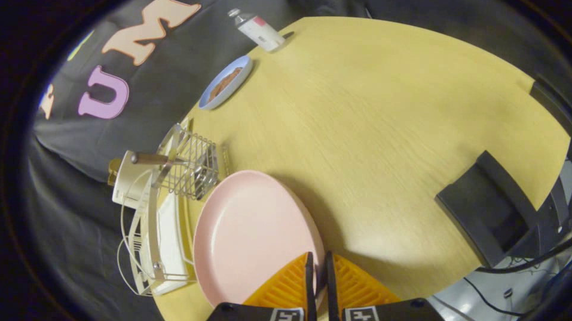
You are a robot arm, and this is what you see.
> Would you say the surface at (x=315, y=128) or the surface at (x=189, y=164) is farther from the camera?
surface at (x=189, y=164)
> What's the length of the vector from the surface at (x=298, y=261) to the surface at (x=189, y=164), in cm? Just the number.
23.2
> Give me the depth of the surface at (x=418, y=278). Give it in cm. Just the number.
9.8
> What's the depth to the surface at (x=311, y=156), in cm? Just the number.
22.0
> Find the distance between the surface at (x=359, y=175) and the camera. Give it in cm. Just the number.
17.3
